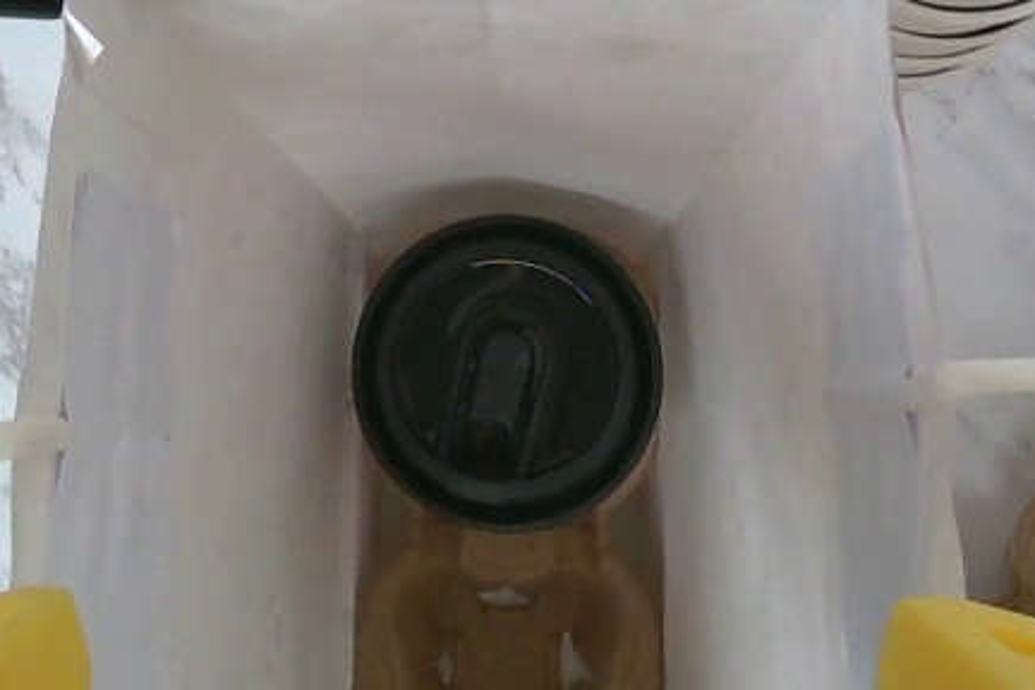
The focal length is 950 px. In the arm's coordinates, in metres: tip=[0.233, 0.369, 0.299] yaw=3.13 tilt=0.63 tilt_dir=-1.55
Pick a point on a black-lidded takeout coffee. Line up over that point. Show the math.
Black-lidded takeout coffee: at (506, 372)
Where the gripper would land: (497, 515)
Gap right in the picture ≈ 0.003 m
Gap up in the picture ≈ 0.039 m
Picture right, in the arm's axes = (cos(yaw), sin(yaw)) = (cos(3.13), sin(3.13)) = (-1.000, 0.012)
Picture up, in the arm's axes = (-sin(yaw), cos(yaw)) = (-0.012, -1.000)
Move = gap right × picture right + gap up × picture up = 0.003 × (-1.000, 0.012) + 0.039 × (-0.012, -1.000) = (-0.003, -0.039) m
Goal = tip + move = (0.233, 0.369) + (-0.003, -0.039) = (0.230, 0.330) m
Distance to move = √((-0.003)² + (-0.039)²) = 0.039 m
Already lined up (within 0.02 m)? 0.039 ≥ 0.02, so no
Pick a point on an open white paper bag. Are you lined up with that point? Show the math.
Open white paper bag: at (477, 5)
Where the gripper would land: (497, 515)
Gap right in the picture ≈ -0.002 m
Gap up in the picture ≈ 0.093 m
Picture right, in the arm's axes = (cos(yaw), sin(yaw)) = (cos(3.13), sin(3.13)) = (-1.000, 0.012)
Picture up, in the arm's axes = (-sin(yaw), cos(yaw)) = (-0.012, -1.000)
Move = gap right × picture right + gap up × picture up = -0.002 × (-1.000, 0.012) + 0.093 × (-0.012, -1.000) = (0.001, -0.093) m
Goal = tip + move = (0.233, 0.369) + (0.001, -0.093) = (0.234, 0.276) m
Distance to move = √(0.001² + (-0.093)²) = 0.093 m
Lined up (within 0.02 m)? 0.093 ≥ 0.02, so no
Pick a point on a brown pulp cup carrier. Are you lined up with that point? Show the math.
Brown pulp cup carrier: at (509, 664)
Where the gripper would land: (497, 515)
Gap right in the picture ≈ 0.004 m
Gap up in the picture ≈ -0.064 m
Picture right, in the arm's axes = (cos(yaw), sin(yaw)) = (cos(3.13), sin(3.13)) = (-1.000, 0.012)
Picture up, in the arm's axes = (-sin(yaw), cos(yaw)) = (-0.012, -1.000)
Move = gap right × picture right + gap up × picture up = 0.004 × (-1.000, 0.012) + (-0.064) × (-0.012, -1.000) = (-0.003, 0.064) m
Goal = tip + move = (0.233, 0.369) + (-0.003, 0.064) = (0.230, 0.433) m
Distance to move = √((-0.003)² + 0.064²) = 0.064 m
Lined up (within 0.02 m)? 0.064 ≥ 0.02, so no
